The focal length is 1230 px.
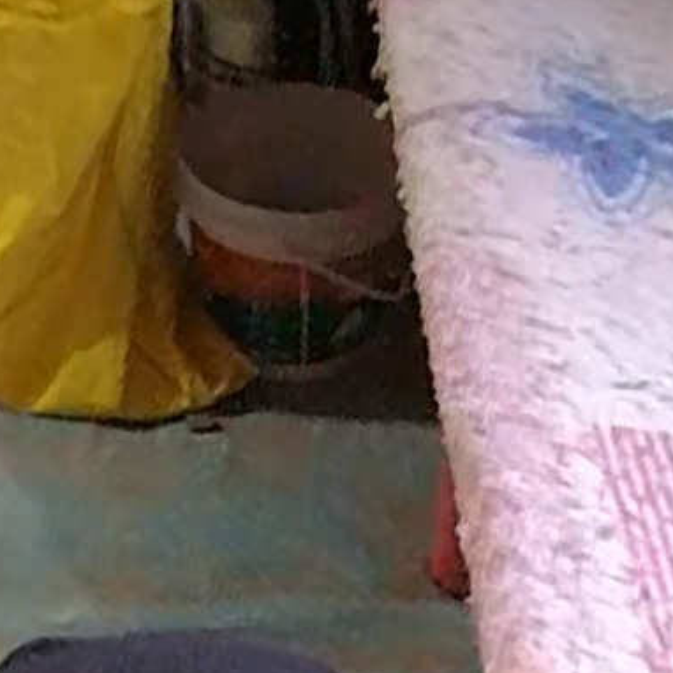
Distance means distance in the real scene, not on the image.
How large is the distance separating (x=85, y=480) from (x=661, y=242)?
0.66m

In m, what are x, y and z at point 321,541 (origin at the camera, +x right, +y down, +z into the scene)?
(-0.012, 0.160, 0.950)

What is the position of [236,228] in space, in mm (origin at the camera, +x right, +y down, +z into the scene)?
(-84, -91, 1038)

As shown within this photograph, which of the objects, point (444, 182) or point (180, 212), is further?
point (180, 212)

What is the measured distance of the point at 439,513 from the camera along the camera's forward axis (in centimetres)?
99.9

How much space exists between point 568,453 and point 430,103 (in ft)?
0.71

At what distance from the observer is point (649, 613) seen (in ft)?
1.01

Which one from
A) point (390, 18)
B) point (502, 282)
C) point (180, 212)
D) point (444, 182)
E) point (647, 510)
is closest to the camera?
point (647, 510)

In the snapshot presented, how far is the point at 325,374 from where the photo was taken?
42.17 inches

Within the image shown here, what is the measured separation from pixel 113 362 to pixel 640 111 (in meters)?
0.65

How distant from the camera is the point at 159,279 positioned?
3.495ft

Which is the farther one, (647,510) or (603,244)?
(603,244)

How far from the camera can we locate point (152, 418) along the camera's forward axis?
1.05 meters

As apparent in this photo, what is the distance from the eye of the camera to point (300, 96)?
3.742 feet

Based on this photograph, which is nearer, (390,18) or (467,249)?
(467,249)

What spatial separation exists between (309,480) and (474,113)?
60.6cm

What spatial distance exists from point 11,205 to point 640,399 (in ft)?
2.18

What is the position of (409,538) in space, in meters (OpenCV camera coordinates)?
(0.061, 0.168, 1.013)

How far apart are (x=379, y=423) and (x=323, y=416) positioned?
0.05 m

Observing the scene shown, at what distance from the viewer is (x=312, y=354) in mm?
1073

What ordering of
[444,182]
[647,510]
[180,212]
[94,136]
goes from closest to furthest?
1. [647,510]
2. [444,182]
3. [94,136]
4. [180,212]

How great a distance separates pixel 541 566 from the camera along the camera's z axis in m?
0.32

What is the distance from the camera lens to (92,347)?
1.04 m
